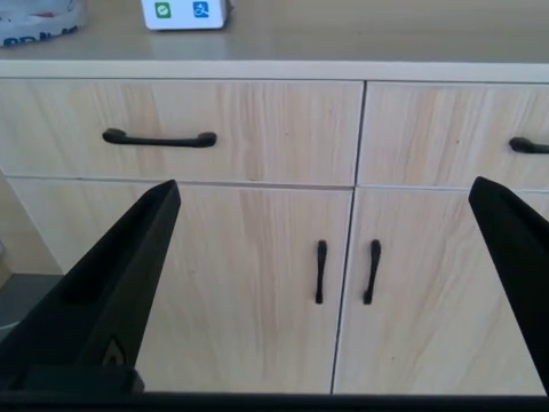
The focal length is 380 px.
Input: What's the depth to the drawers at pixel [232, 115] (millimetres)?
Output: I'd estimate 360 millimeters.
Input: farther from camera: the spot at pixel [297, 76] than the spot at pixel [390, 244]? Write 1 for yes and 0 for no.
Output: 0
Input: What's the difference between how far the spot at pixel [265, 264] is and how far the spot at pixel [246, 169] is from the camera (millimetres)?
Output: I'd say 114 millimeters.
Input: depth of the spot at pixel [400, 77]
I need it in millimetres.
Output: The depth is 321 millimeters.
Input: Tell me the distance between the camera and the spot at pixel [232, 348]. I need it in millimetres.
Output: Looks like 688 millimeters.
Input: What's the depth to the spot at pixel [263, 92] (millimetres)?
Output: That's 341 millimeters.
